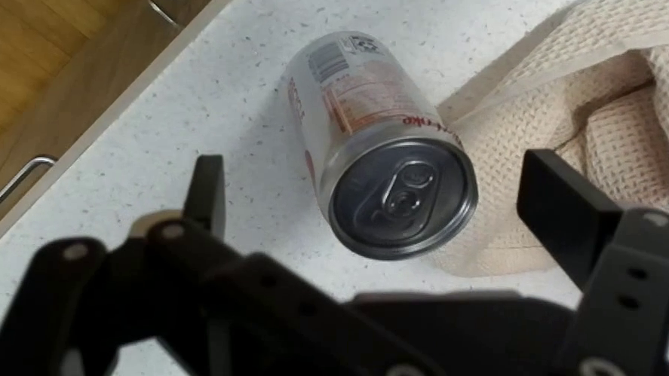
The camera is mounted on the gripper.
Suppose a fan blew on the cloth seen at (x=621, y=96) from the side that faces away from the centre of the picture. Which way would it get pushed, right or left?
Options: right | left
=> left
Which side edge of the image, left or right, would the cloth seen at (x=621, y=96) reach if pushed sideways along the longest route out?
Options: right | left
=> left
